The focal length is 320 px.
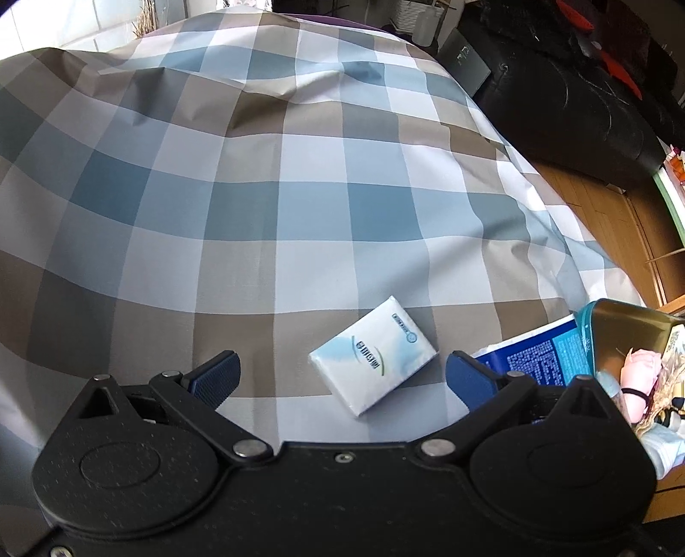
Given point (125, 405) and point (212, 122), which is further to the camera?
point (212, 122)

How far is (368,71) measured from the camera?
0.368m

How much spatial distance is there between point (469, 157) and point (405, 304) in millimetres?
203

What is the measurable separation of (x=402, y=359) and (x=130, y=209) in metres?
0.241

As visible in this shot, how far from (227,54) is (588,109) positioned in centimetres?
101.5

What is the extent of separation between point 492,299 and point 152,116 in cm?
37.4

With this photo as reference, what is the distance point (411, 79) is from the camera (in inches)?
14.99

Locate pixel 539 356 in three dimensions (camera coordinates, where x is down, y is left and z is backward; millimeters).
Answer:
(53, -132, -185)

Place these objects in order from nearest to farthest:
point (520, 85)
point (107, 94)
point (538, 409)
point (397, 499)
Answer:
point (397, 499), point (538, 409), point (107, 94), point (520, 85)

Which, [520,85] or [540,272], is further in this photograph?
[520,85]

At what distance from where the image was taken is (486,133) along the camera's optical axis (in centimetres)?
36.9

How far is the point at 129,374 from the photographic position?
0.571 ft

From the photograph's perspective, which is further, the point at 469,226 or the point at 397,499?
the point at 469,226

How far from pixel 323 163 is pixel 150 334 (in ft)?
0.708

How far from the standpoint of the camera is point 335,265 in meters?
0.254

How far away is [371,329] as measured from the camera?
8.25 inches

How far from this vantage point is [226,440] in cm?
6.1

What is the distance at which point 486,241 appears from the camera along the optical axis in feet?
0.924

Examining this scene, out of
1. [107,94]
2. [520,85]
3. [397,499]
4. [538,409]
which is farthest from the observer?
[520,85]

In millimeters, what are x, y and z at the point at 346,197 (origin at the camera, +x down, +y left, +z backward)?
(-74, -1, -282)

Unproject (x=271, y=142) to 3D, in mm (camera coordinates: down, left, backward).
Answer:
(-138, 75, -296)

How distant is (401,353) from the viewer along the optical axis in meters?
0.206

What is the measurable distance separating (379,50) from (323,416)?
0.498m
